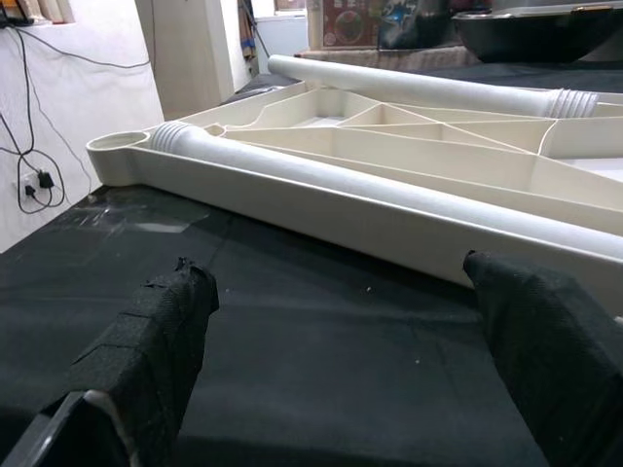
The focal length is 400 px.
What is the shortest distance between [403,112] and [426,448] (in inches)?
11.92

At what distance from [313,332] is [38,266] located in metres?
0.17

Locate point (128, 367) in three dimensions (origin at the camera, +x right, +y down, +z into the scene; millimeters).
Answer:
(-30, 21, 62)

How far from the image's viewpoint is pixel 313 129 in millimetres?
320

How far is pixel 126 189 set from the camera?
1.041 ft

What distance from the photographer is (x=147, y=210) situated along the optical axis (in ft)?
0.93

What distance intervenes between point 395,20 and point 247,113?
762 mm

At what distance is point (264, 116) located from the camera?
16.90 inches

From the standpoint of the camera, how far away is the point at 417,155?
0.946ft

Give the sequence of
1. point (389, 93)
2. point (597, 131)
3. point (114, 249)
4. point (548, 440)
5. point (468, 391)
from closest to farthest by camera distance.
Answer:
point (548, 440) → point (468, 391) → point (114, 249) → point (597, 131) → point (389, 93)

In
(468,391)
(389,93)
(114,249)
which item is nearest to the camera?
(468,391)

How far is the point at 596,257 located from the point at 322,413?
4.47 inches

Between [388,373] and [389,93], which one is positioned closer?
[388,373]

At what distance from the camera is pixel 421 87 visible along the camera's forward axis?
1.293 feet

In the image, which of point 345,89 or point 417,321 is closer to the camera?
point 417,321

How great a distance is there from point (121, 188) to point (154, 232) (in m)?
0.09

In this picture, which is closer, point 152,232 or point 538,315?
point 538,315

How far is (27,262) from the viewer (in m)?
0.23

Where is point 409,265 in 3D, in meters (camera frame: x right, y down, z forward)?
(0.044, 0.015, 0.198)

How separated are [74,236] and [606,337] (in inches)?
11.20

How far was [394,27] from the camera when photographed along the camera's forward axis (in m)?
1.02

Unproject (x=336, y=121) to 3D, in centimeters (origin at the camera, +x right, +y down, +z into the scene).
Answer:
(1.9, -12.8, 45.0)

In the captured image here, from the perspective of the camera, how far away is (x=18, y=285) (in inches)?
8.43
